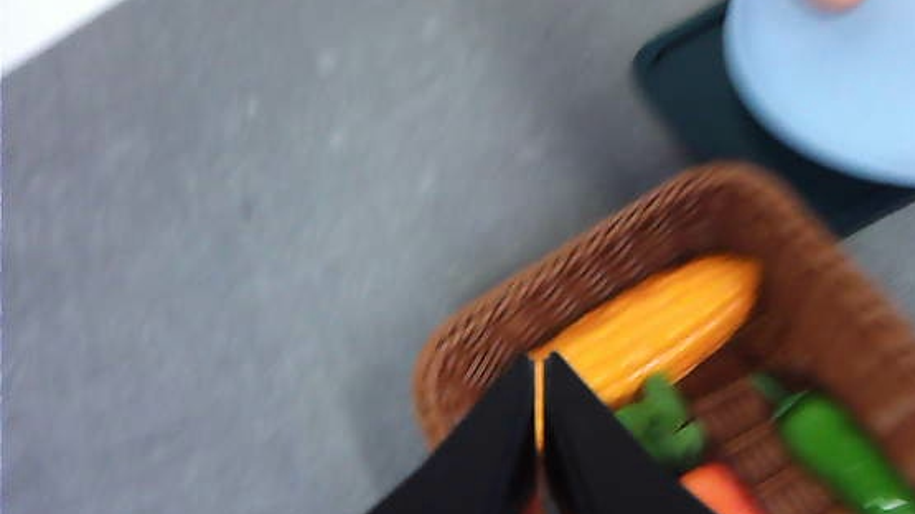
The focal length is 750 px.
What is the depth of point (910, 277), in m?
0.371
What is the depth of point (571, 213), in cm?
44.0
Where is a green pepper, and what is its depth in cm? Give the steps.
Position in the image: (821, 435)
Edge pixels: (843, 499), (887, 462)
Apparent size = √((887 - 843)² + (499 - 462)²) = 57 px
True size ≈ 2.4 cm
Depth = focal length × true size / apparent size = 750 × 2.4 / 57 = 31.6 cm
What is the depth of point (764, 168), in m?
0.414
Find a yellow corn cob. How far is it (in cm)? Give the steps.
Position in the image: (665, 325)
Edge pixels: (632, 289), (683, 376)
Apparent size = √((683 - 632)² + (376 - 289)²) = 101 px
True size ≈ 4.5 cm
Depth = focal length × true size / apparent size = 750 × 4.5 / 101 = 33.4 cm
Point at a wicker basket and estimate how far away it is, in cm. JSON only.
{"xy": [821, 325], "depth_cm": 33.7}
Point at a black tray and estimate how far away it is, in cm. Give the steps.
Position in the image: (680, 70)
Edge pixels: (663, 33), (865, 225)
Apparent size = √((865 - 663)² + (225 - 33)²) = 279 px
True size ≈ 16.8 cm
Depth = focal length × true size / apparent size = 750 × 16.8 / 279 = 45.2 cm
